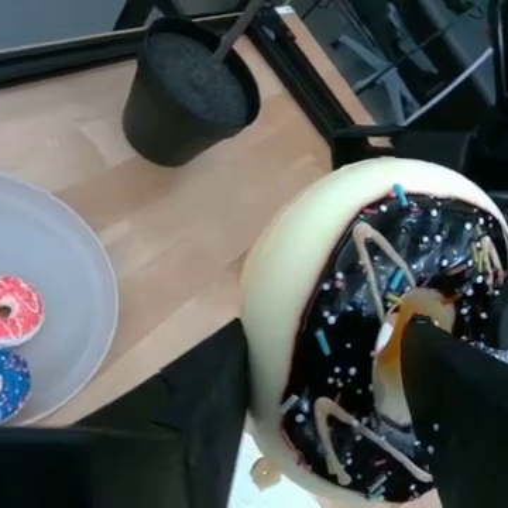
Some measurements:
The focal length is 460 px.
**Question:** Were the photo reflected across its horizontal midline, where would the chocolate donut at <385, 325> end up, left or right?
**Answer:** Right

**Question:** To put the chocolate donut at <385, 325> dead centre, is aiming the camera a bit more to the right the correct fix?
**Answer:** Yes

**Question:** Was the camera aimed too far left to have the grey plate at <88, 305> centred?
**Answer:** No

